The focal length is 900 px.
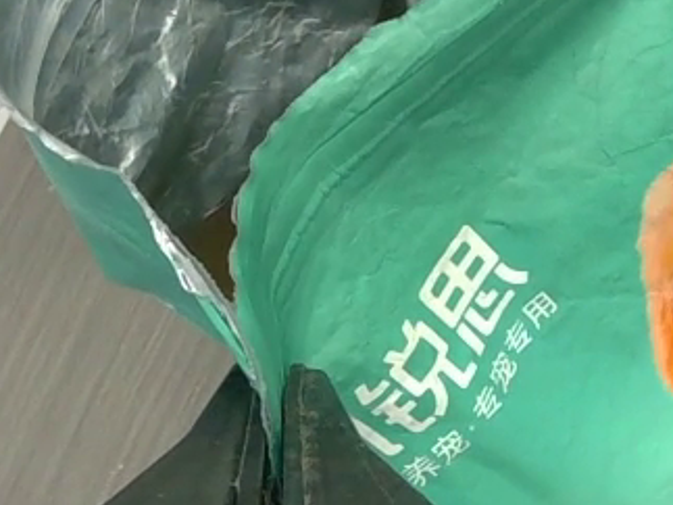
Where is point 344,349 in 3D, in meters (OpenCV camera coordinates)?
(0.001, 0.017, 0.156)

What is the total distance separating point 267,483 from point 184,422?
1.474ft

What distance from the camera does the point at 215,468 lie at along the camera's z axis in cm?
9.5

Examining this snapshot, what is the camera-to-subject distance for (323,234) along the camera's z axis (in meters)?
0.148

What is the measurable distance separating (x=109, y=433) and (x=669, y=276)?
1.403ft

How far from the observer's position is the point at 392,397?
16.4 centimetres

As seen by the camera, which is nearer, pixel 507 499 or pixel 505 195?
pixel 505 195

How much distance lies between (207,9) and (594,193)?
8.7 cm

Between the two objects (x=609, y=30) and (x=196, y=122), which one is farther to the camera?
(x=196, y=122)

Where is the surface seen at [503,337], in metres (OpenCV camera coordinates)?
(0.032, 0.016, 0.175)

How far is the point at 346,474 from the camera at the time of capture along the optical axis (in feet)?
0.312

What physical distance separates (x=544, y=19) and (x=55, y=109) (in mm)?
89

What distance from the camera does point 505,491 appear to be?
0.184 m

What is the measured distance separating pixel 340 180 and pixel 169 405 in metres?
0.418

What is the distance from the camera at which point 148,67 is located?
185mm

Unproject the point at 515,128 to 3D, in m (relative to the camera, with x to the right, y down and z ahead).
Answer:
(0.031, -0.022, 0.160)

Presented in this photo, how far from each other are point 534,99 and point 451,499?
78mm

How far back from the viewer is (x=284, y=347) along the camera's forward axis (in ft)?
0.473

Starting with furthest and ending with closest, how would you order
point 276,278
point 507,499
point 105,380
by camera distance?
point 105,380
point 507,499
point 276,278

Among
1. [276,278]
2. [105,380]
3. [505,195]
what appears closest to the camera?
[276,278]

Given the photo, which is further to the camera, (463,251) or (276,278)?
(463,251)

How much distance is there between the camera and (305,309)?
148 millimetres

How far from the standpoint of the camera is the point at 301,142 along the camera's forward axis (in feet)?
0.451
